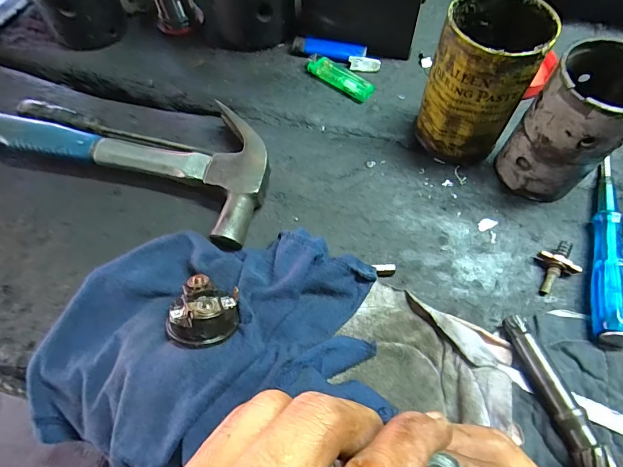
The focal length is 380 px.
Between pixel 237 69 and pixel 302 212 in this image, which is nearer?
pixel 302 212

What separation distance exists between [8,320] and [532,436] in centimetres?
38.0

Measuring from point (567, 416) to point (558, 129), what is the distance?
186 millimetres

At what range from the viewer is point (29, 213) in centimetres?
34.9

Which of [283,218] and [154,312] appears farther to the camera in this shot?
[283,218]

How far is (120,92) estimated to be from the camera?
435 millimetres

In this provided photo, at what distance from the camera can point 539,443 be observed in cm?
23.2

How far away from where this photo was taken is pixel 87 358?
0.27 m

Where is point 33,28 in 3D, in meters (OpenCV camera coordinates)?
(-0.330, -0.244, 0.459)

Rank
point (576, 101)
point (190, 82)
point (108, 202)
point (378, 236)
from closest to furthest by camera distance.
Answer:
point (576, 101) → point (378, 236) → point (108, 202) → point (190, 82)

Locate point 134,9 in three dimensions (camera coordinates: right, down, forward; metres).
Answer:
(-0.213, -0.271, 0.463)

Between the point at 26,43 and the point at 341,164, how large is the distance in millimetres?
404

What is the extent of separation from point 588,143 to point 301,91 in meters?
0.26

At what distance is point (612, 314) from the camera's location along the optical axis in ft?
0.82

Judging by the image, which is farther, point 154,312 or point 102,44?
point 102,44

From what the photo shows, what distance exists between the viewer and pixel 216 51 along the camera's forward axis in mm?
429

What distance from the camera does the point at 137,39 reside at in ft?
1.46

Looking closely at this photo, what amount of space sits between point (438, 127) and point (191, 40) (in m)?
0.31

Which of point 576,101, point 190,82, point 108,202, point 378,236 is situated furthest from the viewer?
point 190,82

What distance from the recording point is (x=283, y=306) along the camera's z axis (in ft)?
0.91

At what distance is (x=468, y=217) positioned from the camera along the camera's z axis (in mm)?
317

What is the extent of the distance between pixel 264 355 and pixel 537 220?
24.7 cm

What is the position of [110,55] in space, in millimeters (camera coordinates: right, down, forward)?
(-227, -202, 435)
